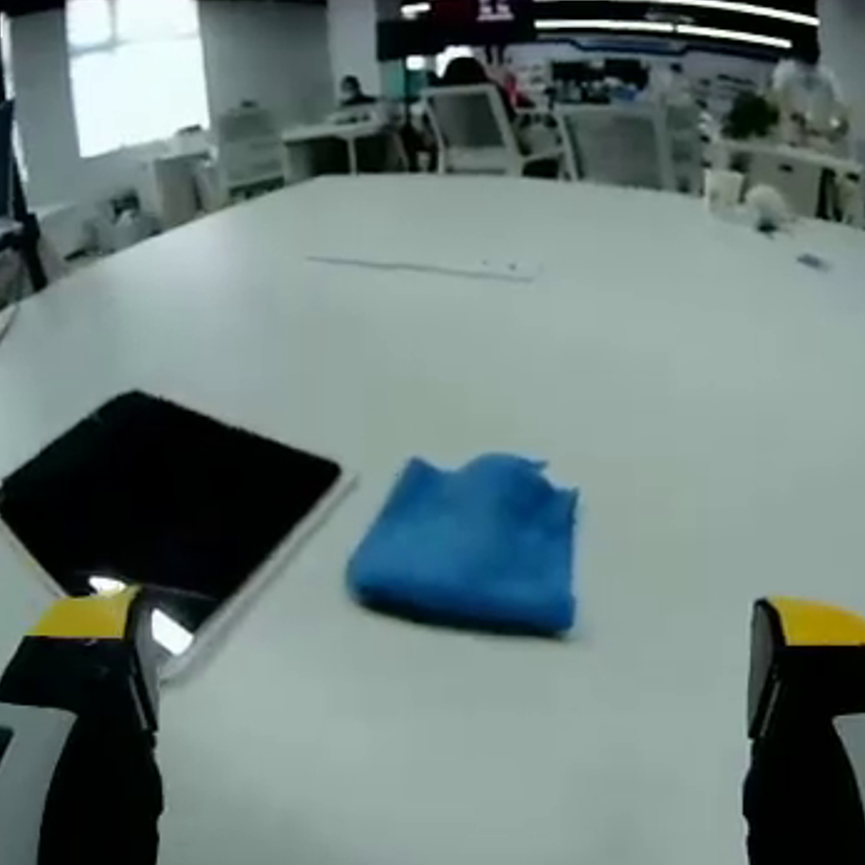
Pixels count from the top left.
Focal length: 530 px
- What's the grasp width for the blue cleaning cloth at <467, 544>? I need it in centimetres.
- about 9.3 cm
